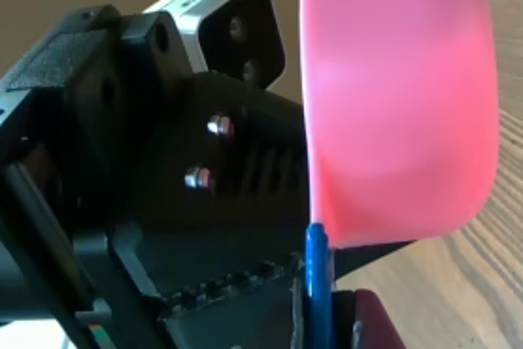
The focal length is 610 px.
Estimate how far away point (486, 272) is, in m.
0.430
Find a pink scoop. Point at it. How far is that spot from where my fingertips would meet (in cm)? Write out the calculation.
Where the fingertips would meet: at (324, 319), depth: about 9.5 cm
Pink scoop: at (401, 106), depth: about 10.2 cm
Forward = object depth - fingertip depth = 10.2 - 9.5 = 0.7 cm
Right of the fingertips: about 1.3 cm
Down from the fingertips: about -3.3 cm
Total distance = sqrt(forward^2 + right^2 + down^2) = sqrt(0.7^2 + 1.3^2 + (-3.3)^2) = 3.6 cm
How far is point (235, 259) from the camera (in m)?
0.138
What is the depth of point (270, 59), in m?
0.242
